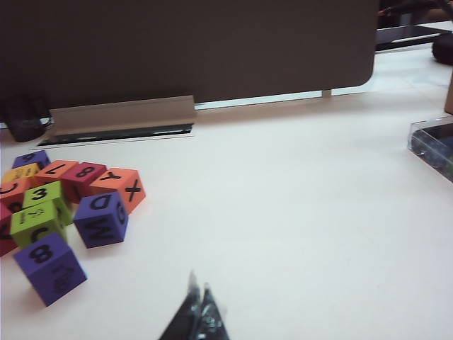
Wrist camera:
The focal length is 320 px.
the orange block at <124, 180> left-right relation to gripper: Left.
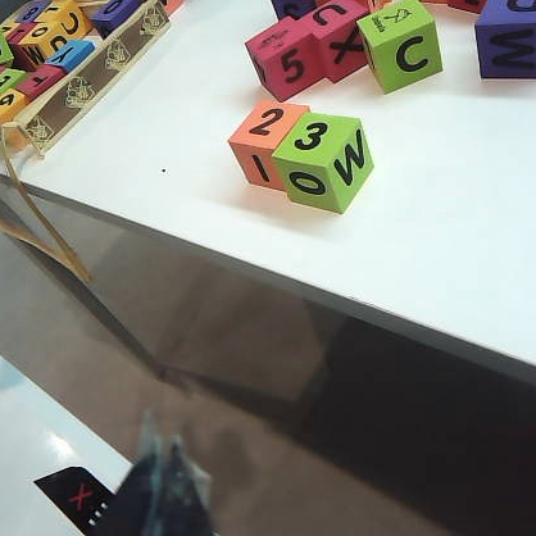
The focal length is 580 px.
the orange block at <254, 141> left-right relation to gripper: Right.
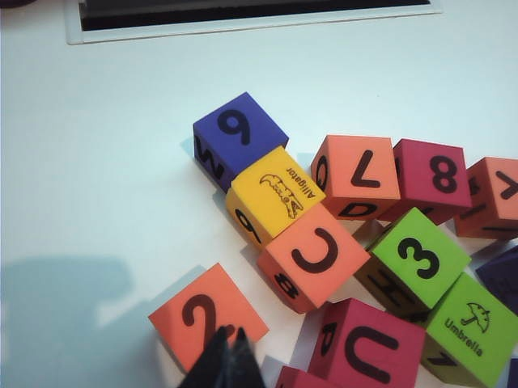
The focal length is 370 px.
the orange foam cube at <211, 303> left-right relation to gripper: Left.
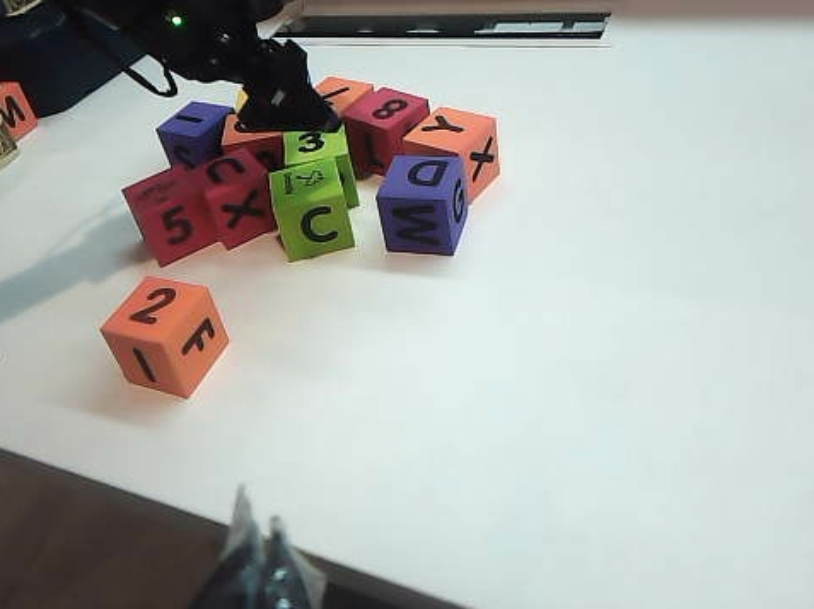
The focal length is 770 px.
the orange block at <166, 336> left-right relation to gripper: Left.
